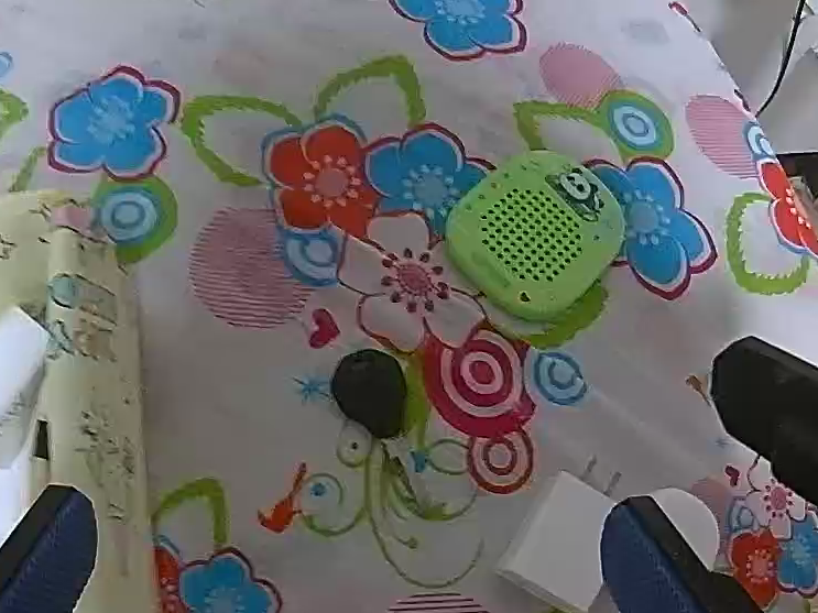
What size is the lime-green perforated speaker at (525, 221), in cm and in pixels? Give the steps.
Real span ≈ 7.4 cm
Endpoints: (483, 179), (591, 287)
Span in pixels = √((591 - 483)² + (287 - 179)²) = 153 px
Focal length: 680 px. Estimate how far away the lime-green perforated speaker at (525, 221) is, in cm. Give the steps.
Depth = focal length · real span / span in pixels = 680 · 7.4 / 153 = 32.9 cm
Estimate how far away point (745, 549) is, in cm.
26.0
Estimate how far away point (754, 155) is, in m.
0.36
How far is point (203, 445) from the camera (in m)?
0.28
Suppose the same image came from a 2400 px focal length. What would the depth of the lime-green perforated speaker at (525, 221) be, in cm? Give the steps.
Depth = focal length · real span / span in pixels = 2400 · 7.4 / 153 = 116.1 cm
